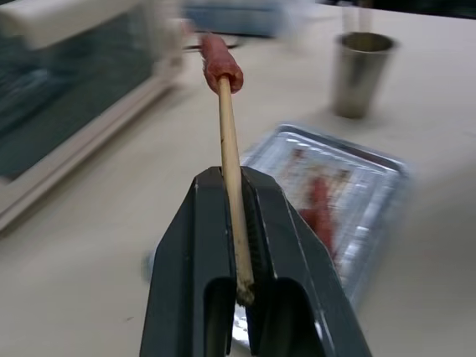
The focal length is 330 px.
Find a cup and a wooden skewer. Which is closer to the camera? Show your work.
Cup: pixel (363, 53), depth ≈ 33.9 cm
Wooden skewer: pixel (244, 265), depth ≈ 6.8 cm
Depths: 6.8 < 33.9
Closer: wooden skewer
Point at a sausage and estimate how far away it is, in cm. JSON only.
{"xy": [219, 64], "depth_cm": 13.9}
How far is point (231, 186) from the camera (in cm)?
8.6
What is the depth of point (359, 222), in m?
0.26
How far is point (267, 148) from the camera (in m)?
0.35
